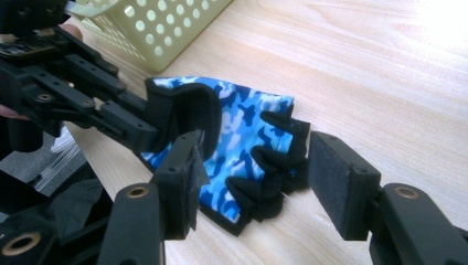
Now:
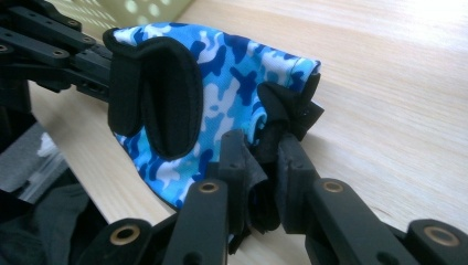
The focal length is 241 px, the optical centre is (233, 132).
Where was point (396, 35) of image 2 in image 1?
[354, 79]
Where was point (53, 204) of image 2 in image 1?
[71, 195]
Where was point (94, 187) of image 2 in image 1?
[112, 181]
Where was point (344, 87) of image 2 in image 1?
[310, 117]
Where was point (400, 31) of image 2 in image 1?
[357, 76]
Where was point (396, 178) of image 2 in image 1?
hidden
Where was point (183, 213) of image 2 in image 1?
on the gripper
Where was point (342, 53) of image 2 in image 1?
[312, 90]
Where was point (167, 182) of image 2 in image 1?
hidden
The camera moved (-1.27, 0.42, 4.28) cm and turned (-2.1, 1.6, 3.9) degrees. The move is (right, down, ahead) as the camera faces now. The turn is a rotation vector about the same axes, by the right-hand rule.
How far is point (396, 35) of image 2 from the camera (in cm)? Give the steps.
In image 1: (354, 79)
Lens distortion: small
Without the rotation = (354, 79) rotated by (2.1, -1.6, -3.9) degrees = (343, 63)
Shift in x = 343 - 396 = -53 px
Pixels from centre = 343 - 233 = 110 px
Depth = (focal length * move right - pixels from centre * move ahead) / shift = (241 * (-1.27) - 110 * 4.28) / (-53) = (-306.07 - 470.8) / (-53) = -776.87 / (-53) = 14.7 cm
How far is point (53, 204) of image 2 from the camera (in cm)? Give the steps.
In image 1: (71, 195)
Lens distortion: small
Without the rotation = (71, 195) rotated by (2.1, -1.6, -3.9) degrees = (67, 198)
Shift in x = 67 - 53 = 14 px
Pixels from centre = 67 - 233 = -166 px
Depth = (focal length * move right - pixels from centre * move ahead) / shift = (241 * (-1.27) - (-166) * 4.28) / 14 = (-306.07 - (-710.48)) / 14 = 404.41 / 14 = 28.9 cm
